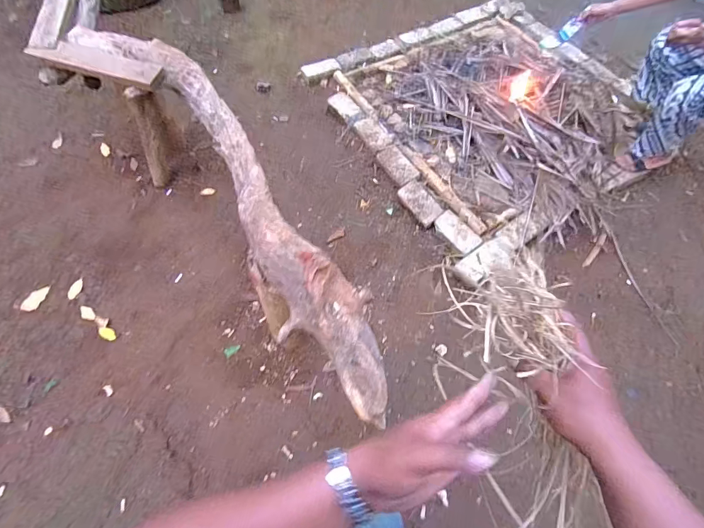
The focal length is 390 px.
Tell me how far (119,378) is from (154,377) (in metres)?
0.121

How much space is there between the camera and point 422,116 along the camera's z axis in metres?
2.045

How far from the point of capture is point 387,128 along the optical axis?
1.976 metres

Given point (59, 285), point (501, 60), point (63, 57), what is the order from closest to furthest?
point (63, 57) < point (59, 285) < point (501, 60)

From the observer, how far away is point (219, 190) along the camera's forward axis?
6.018ft

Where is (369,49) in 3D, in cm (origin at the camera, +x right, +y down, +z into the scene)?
(10.8, -129.5, 236.8)

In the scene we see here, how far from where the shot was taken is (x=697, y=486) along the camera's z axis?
1.340m

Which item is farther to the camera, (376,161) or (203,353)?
(376,161)

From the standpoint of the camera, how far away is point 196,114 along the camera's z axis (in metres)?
1.508

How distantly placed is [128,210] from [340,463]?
181.8 centimetres

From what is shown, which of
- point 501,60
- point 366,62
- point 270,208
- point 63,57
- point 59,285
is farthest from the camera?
point 366,62

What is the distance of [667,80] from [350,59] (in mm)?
1601

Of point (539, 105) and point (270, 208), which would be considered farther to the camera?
point (539, 105)

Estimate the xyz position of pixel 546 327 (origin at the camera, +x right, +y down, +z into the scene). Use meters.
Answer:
(0.208, 0.068, 0.419)

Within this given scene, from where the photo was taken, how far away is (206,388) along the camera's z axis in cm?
139.5

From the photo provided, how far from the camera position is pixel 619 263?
1.723m

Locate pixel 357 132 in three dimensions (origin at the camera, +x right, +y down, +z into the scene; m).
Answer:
(0.030, -0.661, 1.965)

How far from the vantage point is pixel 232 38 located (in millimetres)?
2445

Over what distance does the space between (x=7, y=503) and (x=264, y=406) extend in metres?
0.842

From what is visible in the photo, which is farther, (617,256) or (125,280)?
(617,256)

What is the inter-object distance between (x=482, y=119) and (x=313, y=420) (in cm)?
153.0

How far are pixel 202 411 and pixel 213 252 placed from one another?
63.8cm

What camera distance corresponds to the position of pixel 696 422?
1415mm
